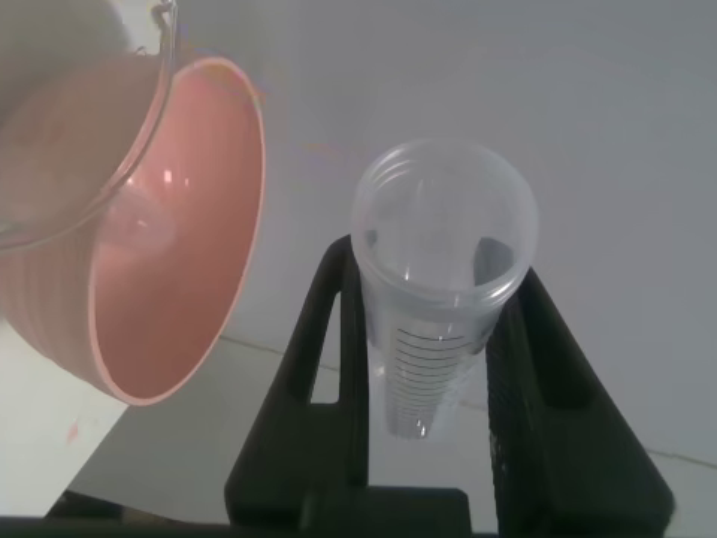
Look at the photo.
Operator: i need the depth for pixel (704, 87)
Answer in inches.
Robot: Around 10 in
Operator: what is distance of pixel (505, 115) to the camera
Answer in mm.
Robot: Around 275 mm
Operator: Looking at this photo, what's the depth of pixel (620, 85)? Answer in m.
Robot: Around 0.25 m
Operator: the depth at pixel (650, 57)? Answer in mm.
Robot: Around 244 mm
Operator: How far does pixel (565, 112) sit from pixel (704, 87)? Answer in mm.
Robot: Around 71 mm
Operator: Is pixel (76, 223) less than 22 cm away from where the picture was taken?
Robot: Yes
